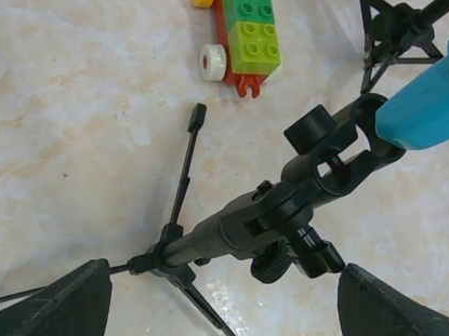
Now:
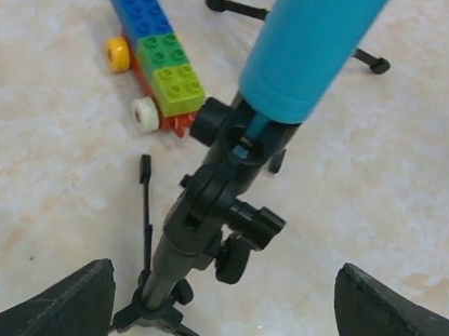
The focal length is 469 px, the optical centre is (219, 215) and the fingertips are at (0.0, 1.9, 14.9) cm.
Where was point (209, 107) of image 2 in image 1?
[316, 116]
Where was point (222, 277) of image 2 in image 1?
[258, 274]
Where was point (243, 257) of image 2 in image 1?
[284, 267]
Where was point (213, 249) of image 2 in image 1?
[261, 251]
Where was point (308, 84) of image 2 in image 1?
[430, 130]
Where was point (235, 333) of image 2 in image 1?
[235, 303]
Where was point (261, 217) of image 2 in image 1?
[324, 252]
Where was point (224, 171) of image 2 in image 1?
[305, 192]
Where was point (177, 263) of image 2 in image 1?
[218, 247]
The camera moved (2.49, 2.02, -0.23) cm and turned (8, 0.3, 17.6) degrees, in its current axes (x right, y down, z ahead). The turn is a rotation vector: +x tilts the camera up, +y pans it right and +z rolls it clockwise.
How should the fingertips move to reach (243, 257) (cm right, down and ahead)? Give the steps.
Match in image 1: (284, 267)
Lens distortion: small
Without the rotation = (284, 267) rotated by (-8, -0.3, -17.6) degrees = (306, 311)
Parallax in x = 306 − 243 = 63 px
Pixels from centre = 306 − 219 = 87 px
Depth = (focal length × move right − pixels from centre × move ahead) / parallax = (469 × 2.49 − 87 × (-0.23)) / 63 = (1167.81 − (-20.01)) / 63 = 1187.82 / 63 = 18.9 cm
Right of the camera = (x − centre x) × depth / focal length = (243 − 219) × 18.9 / 469 = 1.0 cm
Down from the camera = (y − centre y) × depth / focal length = (257 − 215) × 18.9 / 469 = 1.7 cm
Offset = (right, down, depth) − fingertips = (1.0, 1.7, 18.9) − (0.0, 1.9, 14.9) = (1.0, -0.2, 4.0) cm
Is that point where the fingertips would close? no
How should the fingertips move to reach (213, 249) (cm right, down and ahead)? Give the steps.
Match in image 1: (261, 251)
Lens distortion: small
Without the rotation = (261, 251) rotated by (-8, -0.3, -17.6) degrees = (279, 303)
Parallax in x = 279 − 213 = 66 px
Pixels from centre = 279 − 219 = 60 px
Depth = (focal length × move right − pixels from centre × move ahead) / parallax = (469 × 2.49 − 60 × (-0.23)) / 66 = (1167.81 − (-13.8)) / 66 = 1181.61 / 66 = 17.9 cm
Right of the camera = (x − centre x) × depth / focal length = (213 − 219) × 17.9 / 469 = -0.2 cm
Down from the camera = (y − centre y) × depth / focal length = (249 − 215) × 17.9 / 469 = 1.3 cm
Offset = (right, down, depth) − fingertips = (-0.2, 1.3, 17.9) − (0.0, 1.9, 14.9) = (-0.2, -0.6, 3.0) cm
Is that point where the fingertips would close? no
